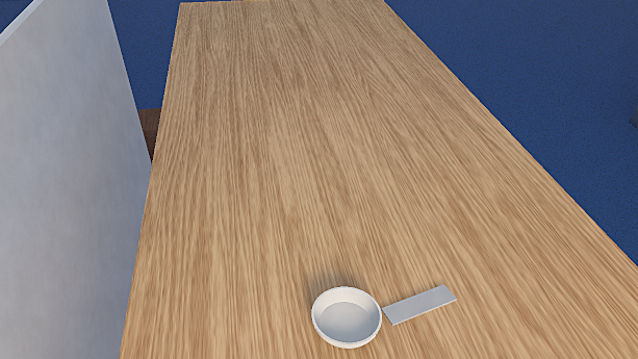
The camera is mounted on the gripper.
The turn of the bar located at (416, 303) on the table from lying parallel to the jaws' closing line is 25°.
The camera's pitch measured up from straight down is 53°.
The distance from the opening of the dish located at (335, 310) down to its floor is 1.7cm.
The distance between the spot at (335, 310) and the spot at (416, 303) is 10.1cm.
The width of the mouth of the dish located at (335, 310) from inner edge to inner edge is 7.6cm.
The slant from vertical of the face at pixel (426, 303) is 89°.
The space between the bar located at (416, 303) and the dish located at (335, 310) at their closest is 1.4cm.
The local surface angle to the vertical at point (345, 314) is 90°.
